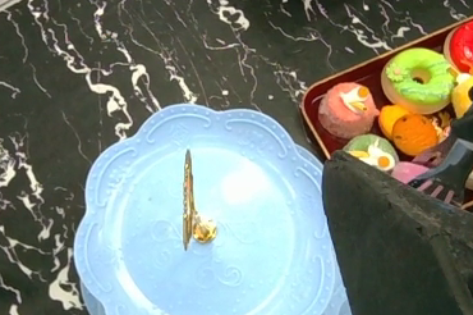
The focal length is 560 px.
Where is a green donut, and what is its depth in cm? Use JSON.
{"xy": [417, 62], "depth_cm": 54.9}
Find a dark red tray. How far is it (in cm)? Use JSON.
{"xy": [364, 72], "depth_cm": 57.6}
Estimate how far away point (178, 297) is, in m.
0.316
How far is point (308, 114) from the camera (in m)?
0.564
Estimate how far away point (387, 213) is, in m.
0.105
